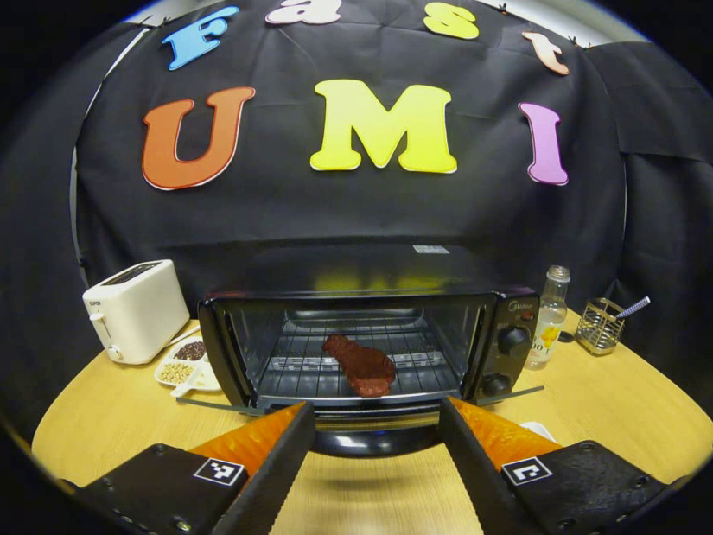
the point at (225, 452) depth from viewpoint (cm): 7.6
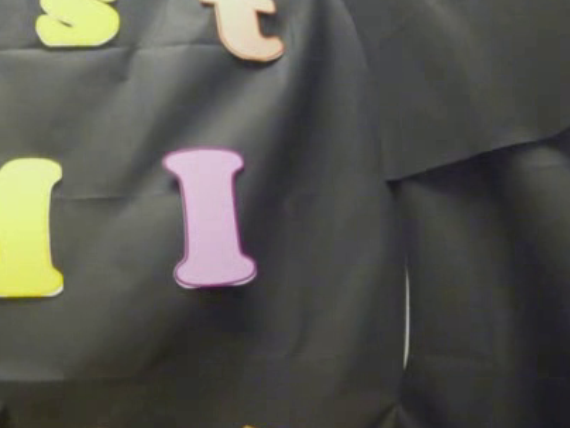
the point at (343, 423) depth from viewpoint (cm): 86.7
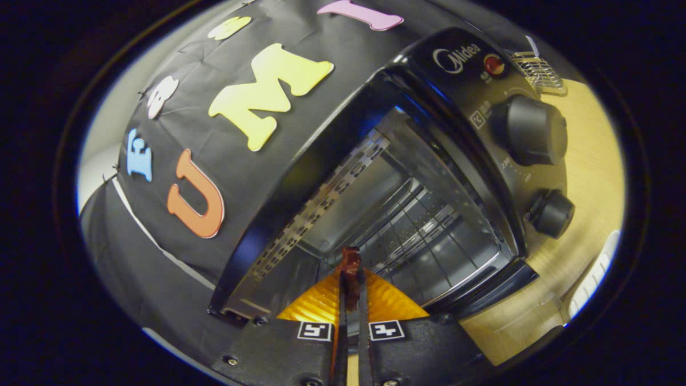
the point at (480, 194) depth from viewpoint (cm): 7.2
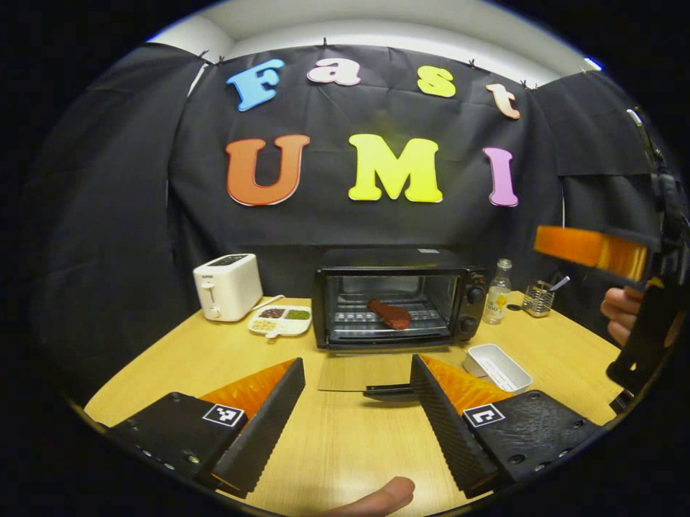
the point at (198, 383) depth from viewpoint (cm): 29.8
